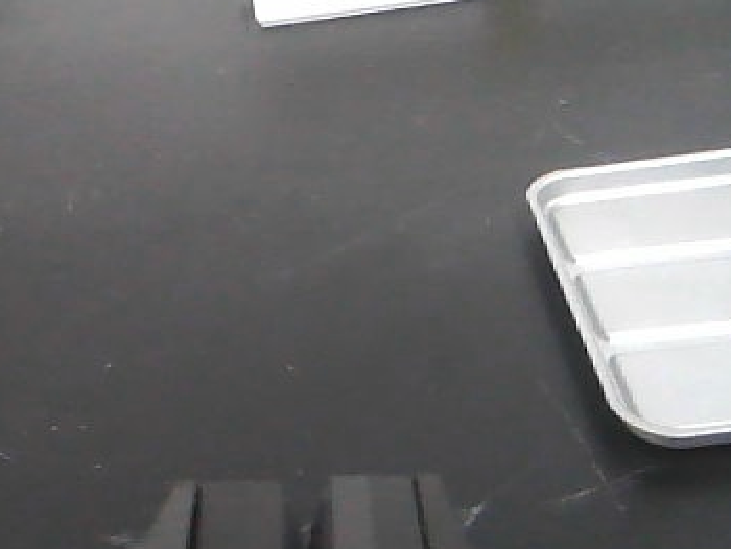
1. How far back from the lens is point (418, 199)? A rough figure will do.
roughly 43 centimeters
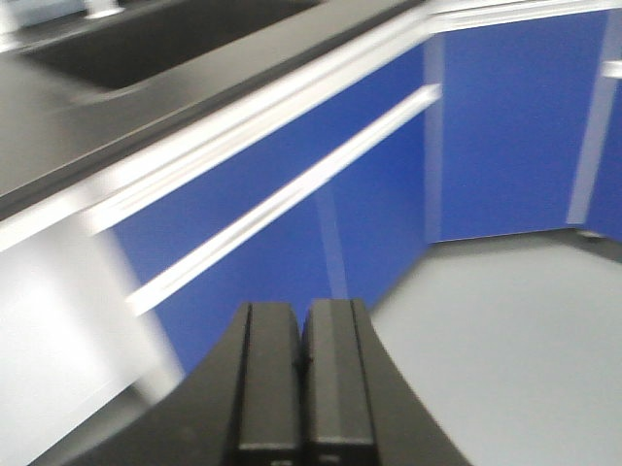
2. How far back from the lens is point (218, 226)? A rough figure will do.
roughly 70 centimeters
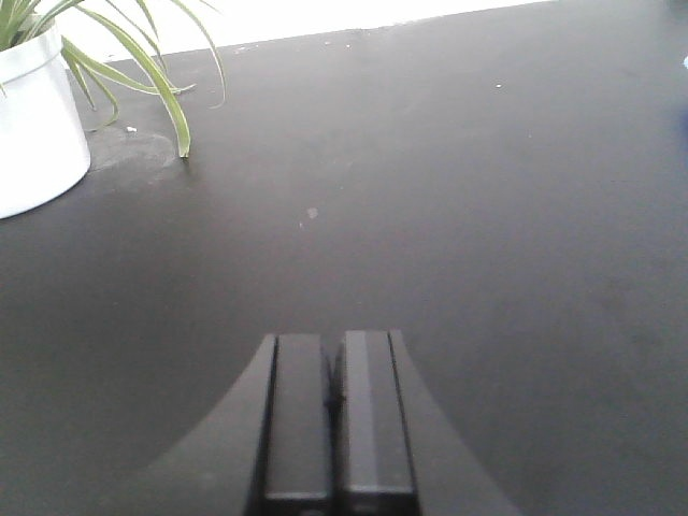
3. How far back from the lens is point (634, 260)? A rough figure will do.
roughly 31 centimeters
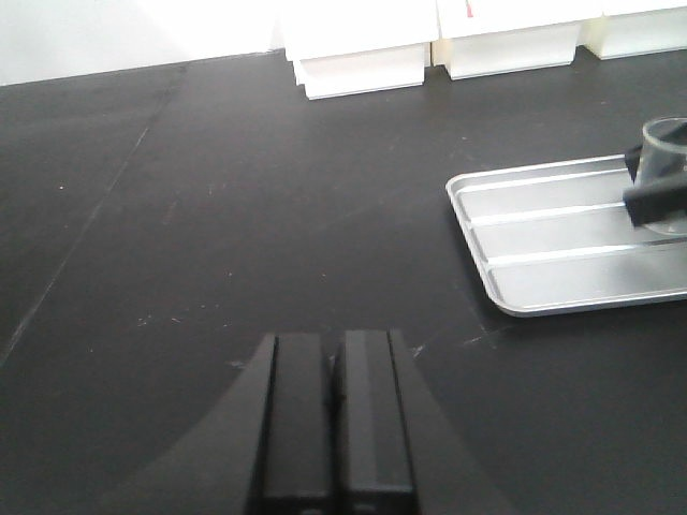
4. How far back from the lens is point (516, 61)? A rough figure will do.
roughly 56 centimeters
